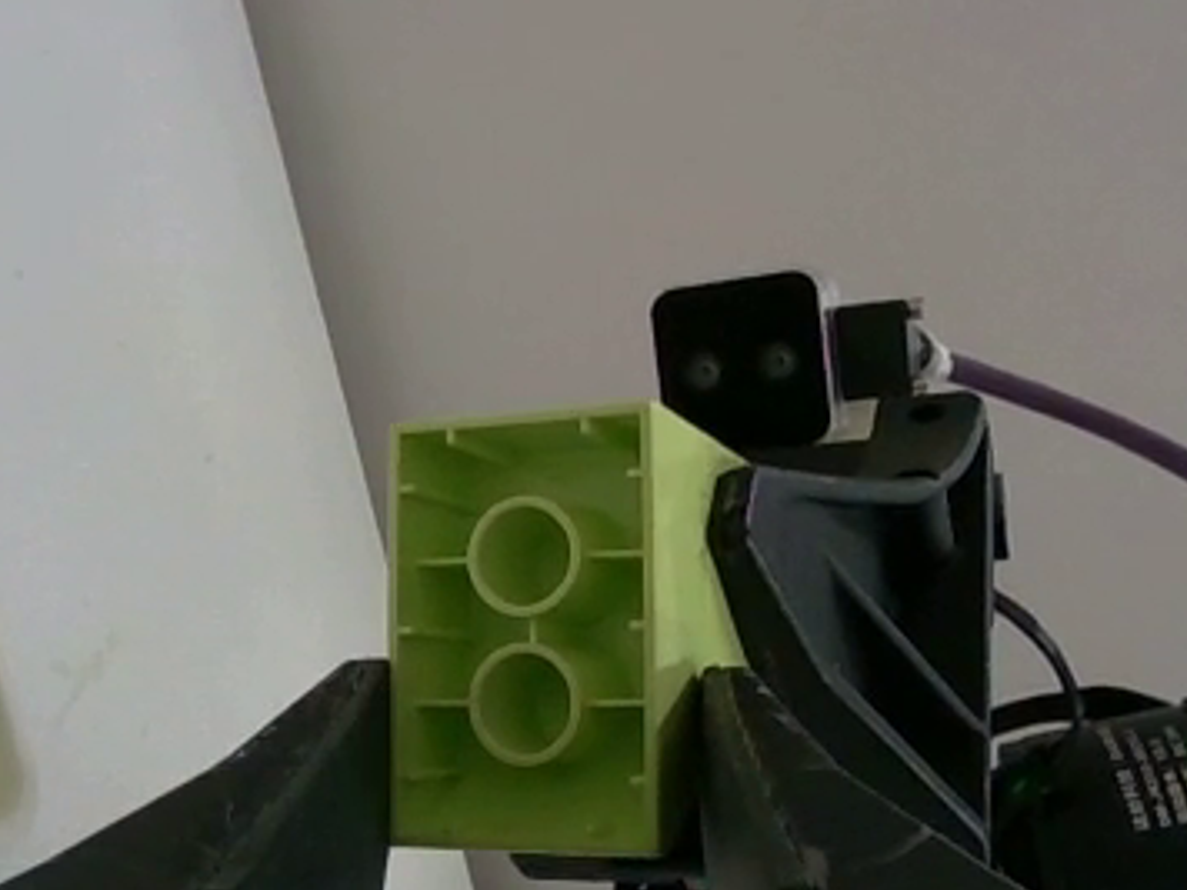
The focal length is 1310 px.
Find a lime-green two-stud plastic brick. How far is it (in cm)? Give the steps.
Position in the image: (555, 598)
Opposite edges: (565, 415), (565, 851)
Apparent size = 851 − 415 = 436 px
Physical size ≈ 4.7 cm
Distance = focal length × physical size ÷ apparent size = 1310 × 4.7 ÷ 436 = 14.1 cm
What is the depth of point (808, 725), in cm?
17.7
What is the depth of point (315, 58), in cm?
77.7
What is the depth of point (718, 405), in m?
0.310
